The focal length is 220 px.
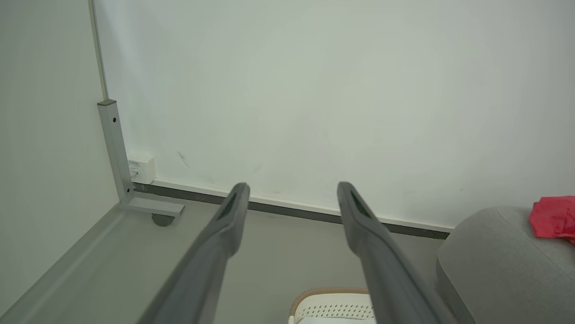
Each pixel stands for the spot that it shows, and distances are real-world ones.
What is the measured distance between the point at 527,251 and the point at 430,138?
383 millimetres

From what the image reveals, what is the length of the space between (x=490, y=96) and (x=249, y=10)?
0.734 m

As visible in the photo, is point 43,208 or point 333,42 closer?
point 43,208

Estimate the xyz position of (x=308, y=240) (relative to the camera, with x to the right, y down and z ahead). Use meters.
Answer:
(0.077, 0.240, 0.777)

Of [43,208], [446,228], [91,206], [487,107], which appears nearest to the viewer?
[43,208]

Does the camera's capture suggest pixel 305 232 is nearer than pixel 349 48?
No

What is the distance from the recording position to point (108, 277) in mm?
538

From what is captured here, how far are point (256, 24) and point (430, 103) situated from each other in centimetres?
54.7

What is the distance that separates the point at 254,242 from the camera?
72.8 centimetres

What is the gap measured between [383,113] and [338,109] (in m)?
0.139

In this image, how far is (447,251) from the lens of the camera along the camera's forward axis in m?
0.625

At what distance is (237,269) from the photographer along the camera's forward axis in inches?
24.85

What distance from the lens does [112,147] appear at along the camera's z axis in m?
0.564

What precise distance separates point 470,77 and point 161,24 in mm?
870

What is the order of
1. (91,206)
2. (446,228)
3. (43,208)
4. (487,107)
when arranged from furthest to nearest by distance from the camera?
(446,228) > (487,107) > (91,206) > (43,208)

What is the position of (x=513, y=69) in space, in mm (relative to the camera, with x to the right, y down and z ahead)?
(646, -295, 583)

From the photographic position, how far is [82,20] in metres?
0.417

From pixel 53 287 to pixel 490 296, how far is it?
102.5 centimetres

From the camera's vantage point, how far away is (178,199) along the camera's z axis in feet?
2.677

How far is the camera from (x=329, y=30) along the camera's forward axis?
56.2 centimetres

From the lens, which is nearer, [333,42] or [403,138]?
[333,42]

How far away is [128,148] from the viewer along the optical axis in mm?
739

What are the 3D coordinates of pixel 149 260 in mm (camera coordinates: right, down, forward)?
(-386, 246, 601)
